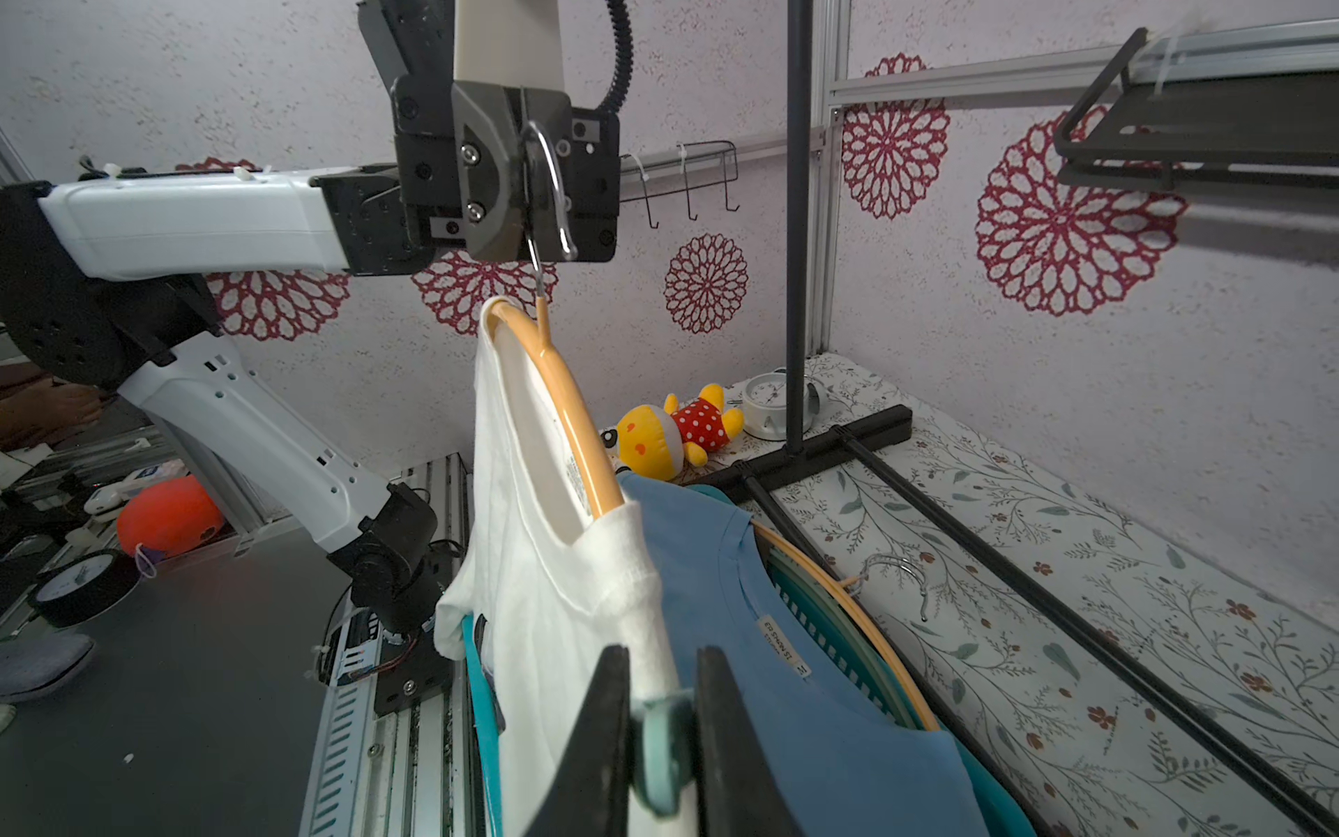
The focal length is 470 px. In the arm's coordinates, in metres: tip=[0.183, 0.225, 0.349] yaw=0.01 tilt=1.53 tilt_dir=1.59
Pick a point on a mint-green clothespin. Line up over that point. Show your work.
Mint-green clothespin: pixel (663, 754)
Spot straight below the gripper: below the image
Gap right in the image ≈ 0.001 m
Gap up in the image ≈ -0.018 m (as if seen from straight overhead; perspective puts the point's pixel above the landing spot)
Image right, in the arm's axes = (cos(yaw), sin(yaw)) = (cos(0.01), sin(0.01)) = (1.000, 0.010)
Image up, in the arm's axes = (-sin(yaw), cos(yaw)) = (-0.010, 1.000)
Move = gap right * image right + gap up * image up = 0.001 * (1.000, 0.010) + (-0.018) * (-0.010, 1.000) = (0.001, -0.018) m
Target = tip + move = (0.183, 0.225) + (0.001, -0.018) = (0.184, 0.207) m
Distance to move = sqrt(0.001^2 + (-0.018)^2) = 0.018 m
Lined up already (within 0.02 m)? 0.018 < 0.02, so yes
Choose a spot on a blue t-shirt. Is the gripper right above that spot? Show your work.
Blue t-shirt: pixel (797, 653)
Spot straight below the gripper: below the image
Gap right in the image ≈ 0.065 m
Gap up in the image ≈ 0.150 m
Image right, in the arm's axes = (cos(yaw), sin(yaw)) = (cos(0.01), sin(0.01)) = (1.000, 0.010)
Image up, in the arm's axes = (-sin(yaw), cos(yaw)) = (-0.010, 1.000)
Move = gap right * image right + gap up * image up = 0.065 * (1.000, 0.010) + 0.150 * (-0.010, 1.000) = (0.064, 0.151) m
Target = tip + move = (0.183, 0.225) + (0.064, 0.151) = (0.247, 0.376) m
Distance to move = sqrt(0.064^2 + 0.151^2) = 0.164 m
Lined up (within 0.02 m)? 0.164 >= 0.02, so no
